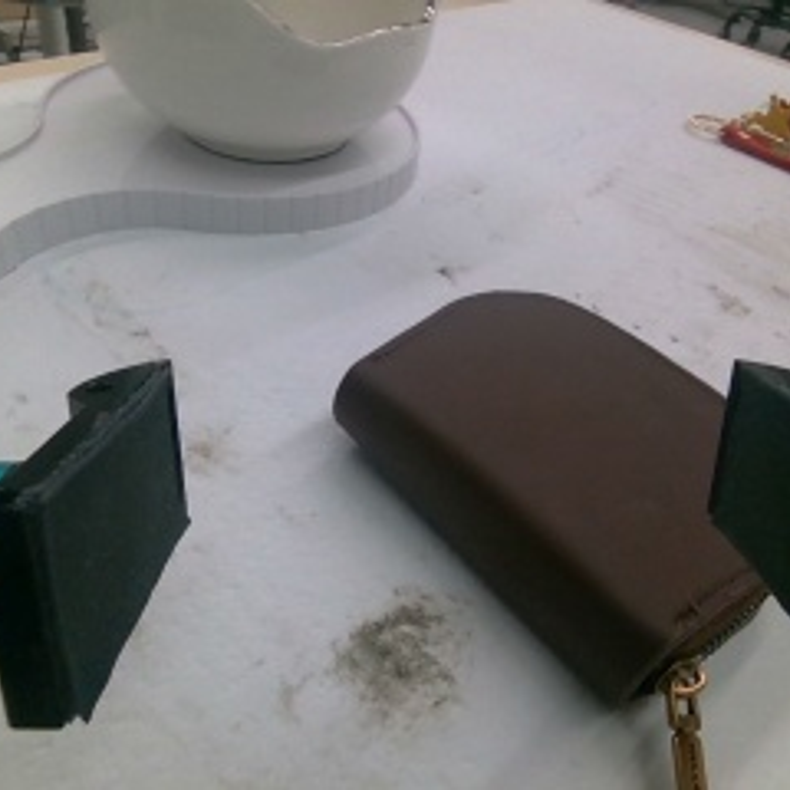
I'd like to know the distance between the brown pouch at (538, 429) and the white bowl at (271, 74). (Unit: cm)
Roughly 15.9 cm.
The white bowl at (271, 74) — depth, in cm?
24.8 cm.
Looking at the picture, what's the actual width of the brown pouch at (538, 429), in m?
roughly 0.108 m
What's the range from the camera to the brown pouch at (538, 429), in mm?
About 178 mm from the camera.
